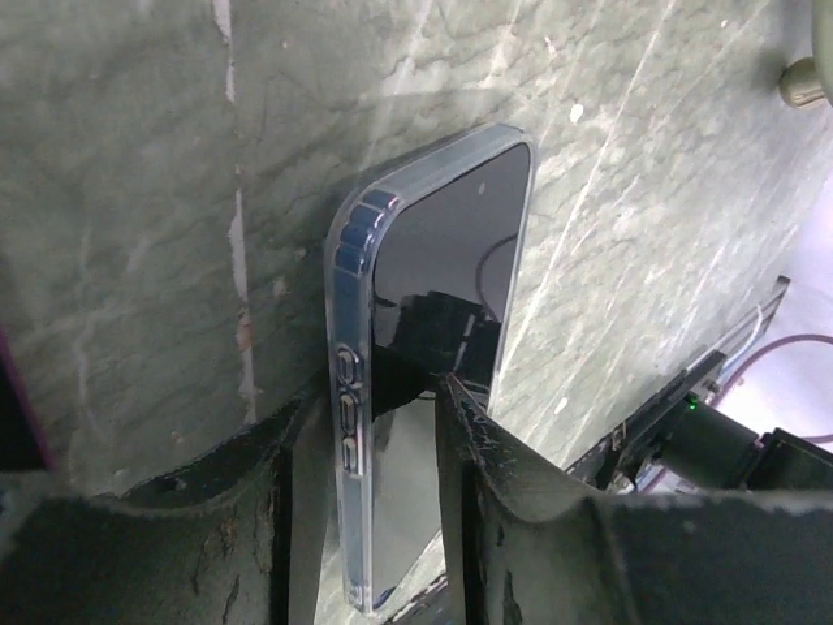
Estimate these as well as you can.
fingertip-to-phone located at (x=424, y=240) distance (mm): 43
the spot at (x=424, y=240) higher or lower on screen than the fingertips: higher
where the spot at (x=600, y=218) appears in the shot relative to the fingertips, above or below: above
